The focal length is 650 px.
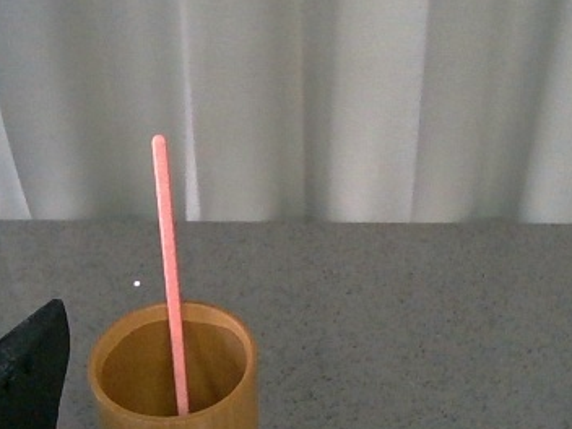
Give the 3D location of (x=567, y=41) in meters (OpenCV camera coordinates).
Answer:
(0.239, -0.147, 0.546)

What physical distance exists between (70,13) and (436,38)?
0.311 m

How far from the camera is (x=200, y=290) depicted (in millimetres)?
555

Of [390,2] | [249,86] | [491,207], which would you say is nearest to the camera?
[390,2]

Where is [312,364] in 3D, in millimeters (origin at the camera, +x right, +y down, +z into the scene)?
(19, 110, 483)

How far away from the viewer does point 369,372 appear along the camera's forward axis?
1.561 ft

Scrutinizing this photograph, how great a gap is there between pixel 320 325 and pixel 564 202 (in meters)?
0.288

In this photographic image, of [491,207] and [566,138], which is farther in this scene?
[491,207]

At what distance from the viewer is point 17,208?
0.638 metres

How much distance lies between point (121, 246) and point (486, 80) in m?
0.364

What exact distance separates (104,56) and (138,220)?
0.164 m

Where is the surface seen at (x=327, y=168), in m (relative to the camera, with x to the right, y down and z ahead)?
(0.039, -0.045, 0.622)

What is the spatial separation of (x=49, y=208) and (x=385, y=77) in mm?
352

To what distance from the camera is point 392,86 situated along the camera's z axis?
558 millimetres

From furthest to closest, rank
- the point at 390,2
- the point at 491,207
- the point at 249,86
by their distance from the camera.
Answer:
the point at 491,207
the point at 249,86
the point at 390,2

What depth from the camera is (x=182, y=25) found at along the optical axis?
20.79 inches

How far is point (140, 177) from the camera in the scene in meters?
0.647

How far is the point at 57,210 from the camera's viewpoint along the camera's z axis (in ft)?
2.110

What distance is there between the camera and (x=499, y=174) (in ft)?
2.077

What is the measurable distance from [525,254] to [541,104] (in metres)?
0.137

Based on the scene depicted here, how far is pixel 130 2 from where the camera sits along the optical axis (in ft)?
1.797

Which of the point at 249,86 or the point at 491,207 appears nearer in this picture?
the point at 249,86

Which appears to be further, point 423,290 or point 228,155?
point 228,155
